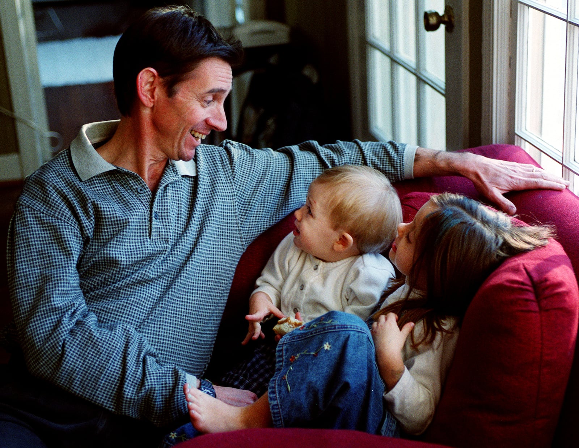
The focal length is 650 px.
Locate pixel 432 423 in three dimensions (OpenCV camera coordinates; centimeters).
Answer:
(26, 36, 115)

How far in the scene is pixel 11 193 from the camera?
13.1ft

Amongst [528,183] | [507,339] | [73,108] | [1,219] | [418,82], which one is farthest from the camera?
[73,108]

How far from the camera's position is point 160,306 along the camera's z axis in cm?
147

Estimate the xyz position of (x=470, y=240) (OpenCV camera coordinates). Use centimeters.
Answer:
(33, 3, 118)

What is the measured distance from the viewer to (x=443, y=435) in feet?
3.64

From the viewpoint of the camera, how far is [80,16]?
7719mm

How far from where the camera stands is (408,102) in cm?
246

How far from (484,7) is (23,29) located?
10.5 ft

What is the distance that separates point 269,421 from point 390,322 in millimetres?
300

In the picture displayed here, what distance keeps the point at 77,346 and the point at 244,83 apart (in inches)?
99.4

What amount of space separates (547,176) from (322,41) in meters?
2.20

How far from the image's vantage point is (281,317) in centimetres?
149

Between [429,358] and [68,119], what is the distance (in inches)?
170

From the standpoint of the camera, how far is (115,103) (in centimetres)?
502

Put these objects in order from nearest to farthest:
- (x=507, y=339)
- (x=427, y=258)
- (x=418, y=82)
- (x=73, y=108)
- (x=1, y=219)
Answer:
(x=507, y=339)
(x=427, y=258)
(x=418, y=82)
(x=1, y=219)
(x=73, y=108)

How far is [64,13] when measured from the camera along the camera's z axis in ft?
25.6

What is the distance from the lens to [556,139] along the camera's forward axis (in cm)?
160

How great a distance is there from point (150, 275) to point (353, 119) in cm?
188

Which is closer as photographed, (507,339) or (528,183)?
(507,339)

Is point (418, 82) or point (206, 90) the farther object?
point (418, 82)

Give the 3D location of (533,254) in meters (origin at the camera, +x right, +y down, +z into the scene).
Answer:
(0.42, 0.05, 1.11)

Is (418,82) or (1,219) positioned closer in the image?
(418,82)
